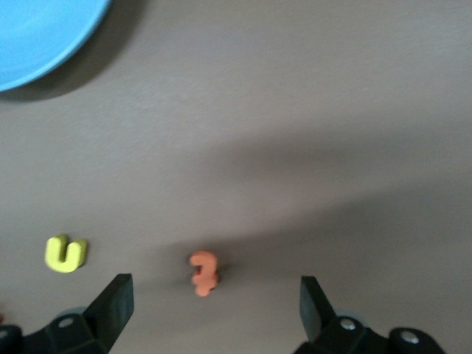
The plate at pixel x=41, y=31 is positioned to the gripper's left.
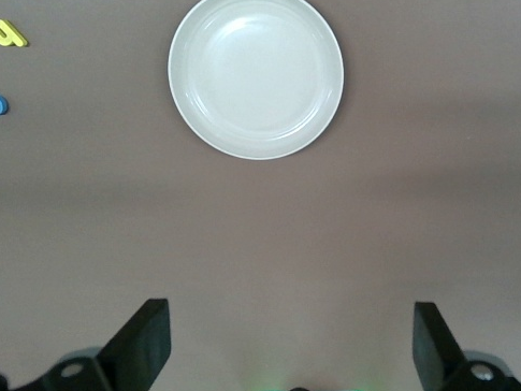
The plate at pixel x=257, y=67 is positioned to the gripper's left.
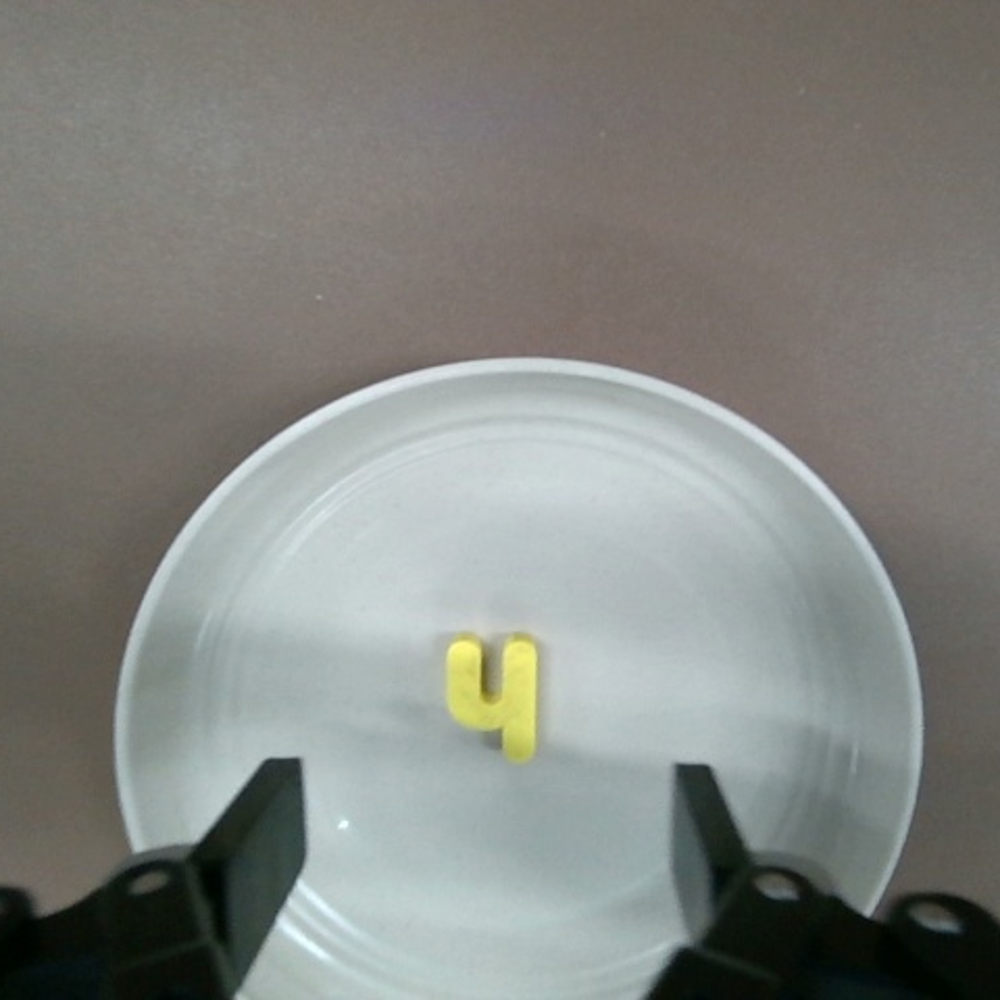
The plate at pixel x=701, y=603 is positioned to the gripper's right.
